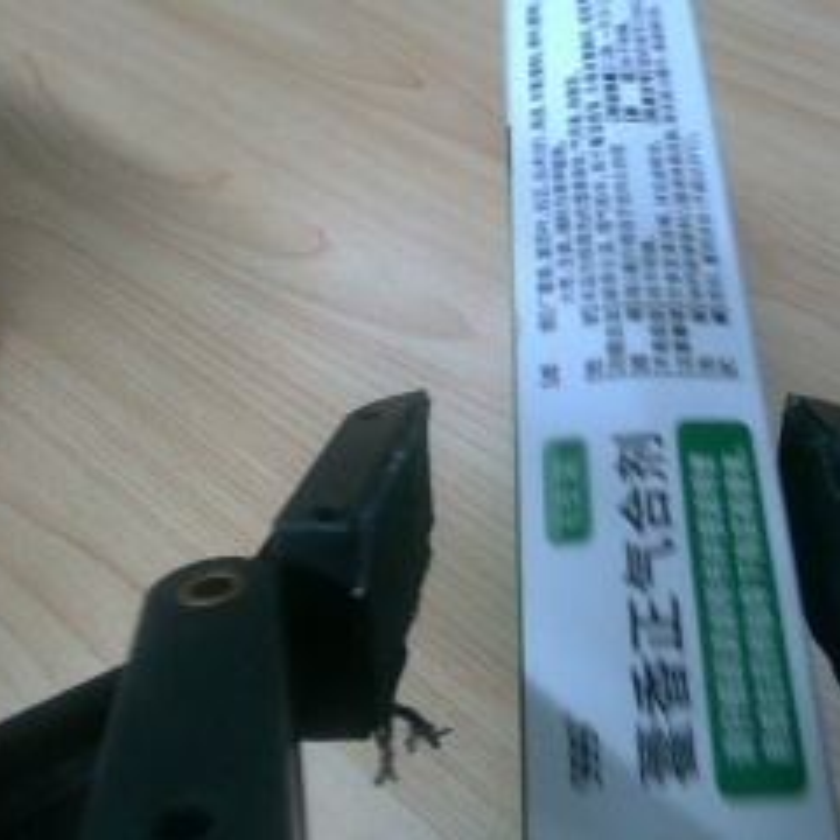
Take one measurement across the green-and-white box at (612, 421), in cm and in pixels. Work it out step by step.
True size ~ 2.6 cm
Edges: (519, 424), (764, 417)
Size in the image = sqrt((764 - 519)**2 + (424 - 417)**2) = 245 px
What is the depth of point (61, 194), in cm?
22.4
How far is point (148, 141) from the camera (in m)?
0.230
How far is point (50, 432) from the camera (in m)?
0.191
